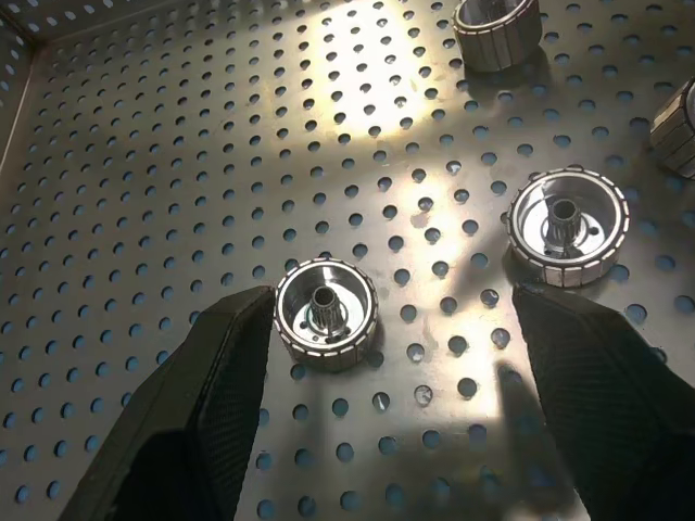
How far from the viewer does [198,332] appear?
0.248 ft

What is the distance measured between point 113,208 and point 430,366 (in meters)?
0.180

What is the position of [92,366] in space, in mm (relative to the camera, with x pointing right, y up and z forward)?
(-112, -46, 187)

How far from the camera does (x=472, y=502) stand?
13.1cm

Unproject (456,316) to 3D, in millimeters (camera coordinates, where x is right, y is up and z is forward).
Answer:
(40, -20, 155)

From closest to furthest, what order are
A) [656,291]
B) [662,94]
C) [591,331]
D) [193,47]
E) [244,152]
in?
[591,331] < [656,291] < [662,94] < [244,152] < [193,47]

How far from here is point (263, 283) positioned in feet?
0.593

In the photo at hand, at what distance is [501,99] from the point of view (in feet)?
0.616

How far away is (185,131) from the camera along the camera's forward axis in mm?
231

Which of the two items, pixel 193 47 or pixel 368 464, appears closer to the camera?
pixel 368 464

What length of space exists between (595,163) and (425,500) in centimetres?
13.8

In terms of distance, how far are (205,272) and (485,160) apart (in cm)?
13.1

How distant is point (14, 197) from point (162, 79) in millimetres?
111

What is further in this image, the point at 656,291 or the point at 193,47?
the point at 193,47

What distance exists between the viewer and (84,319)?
19.8 centimetres

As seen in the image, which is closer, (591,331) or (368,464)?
(591,331)

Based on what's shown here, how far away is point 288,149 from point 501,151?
0.322 ft

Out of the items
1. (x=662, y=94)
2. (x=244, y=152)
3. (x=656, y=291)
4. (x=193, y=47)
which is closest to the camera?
(x=656, y=291)

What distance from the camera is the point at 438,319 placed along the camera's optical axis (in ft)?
0.512

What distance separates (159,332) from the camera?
0.608ft

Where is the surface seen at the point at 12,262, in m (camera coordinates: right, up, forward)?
(-0.180, 0.000, 0.226)

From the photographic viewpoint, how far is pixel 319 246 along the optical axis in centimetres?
18.1

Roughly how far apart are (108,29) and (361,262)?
26.6 centimetres
